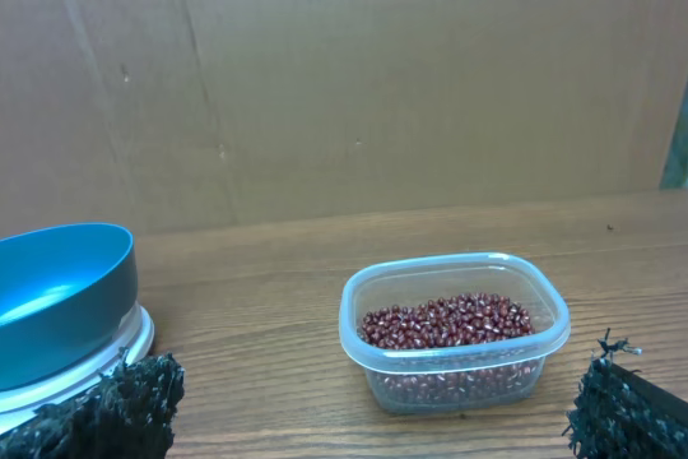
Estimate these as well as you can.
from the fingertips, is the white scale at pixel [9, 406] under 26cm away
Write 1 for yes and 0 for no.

0

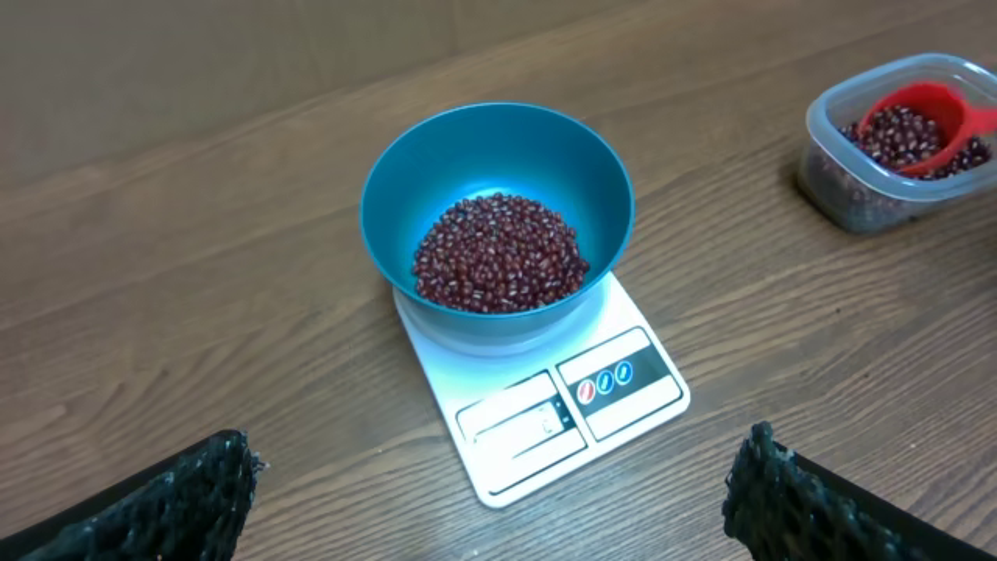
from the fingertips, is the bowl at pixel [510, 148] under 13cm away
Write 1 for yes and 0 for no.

0

